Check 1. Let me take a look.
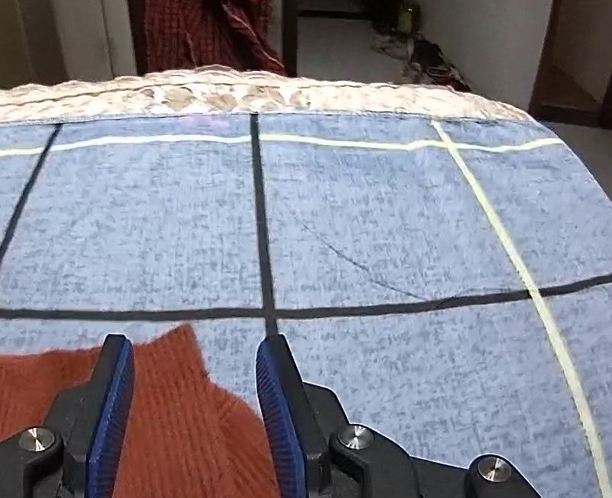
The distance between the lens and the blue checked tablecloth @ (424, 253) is 27.6 centimeters.
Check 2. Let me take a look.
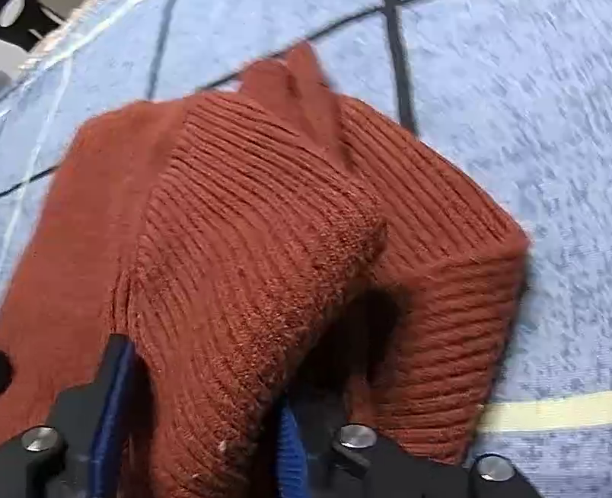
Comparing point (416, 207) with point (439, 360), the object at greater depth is point (416, 207).
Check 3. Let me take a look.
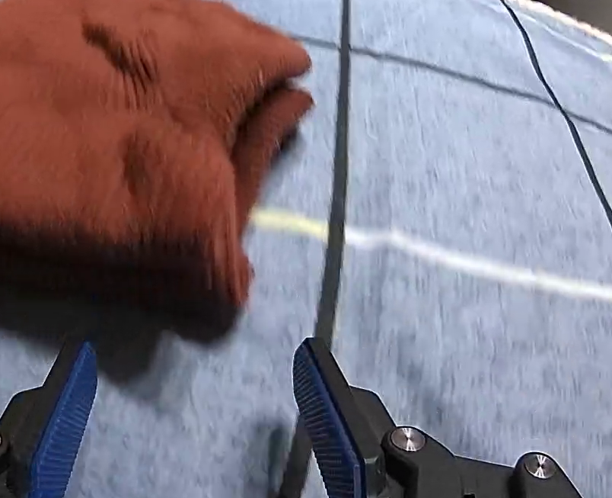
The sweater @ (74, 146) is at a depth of 13.6 centimeters.
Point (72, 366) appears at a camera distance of 9.4 centimeters.
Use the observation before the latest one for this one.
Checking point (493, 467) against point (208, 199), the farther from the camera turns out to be point (208, 199).
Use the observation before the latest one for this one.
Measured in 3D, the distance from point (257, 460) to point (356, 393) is 2.7 centimeters.
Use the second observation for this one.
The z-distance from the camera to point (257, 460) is 10.0 centimeters.
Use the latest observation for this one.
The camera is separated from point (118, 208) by 12.0 centimeters.
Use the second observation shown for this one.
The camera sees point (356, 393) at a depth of 10.4 centimeters.
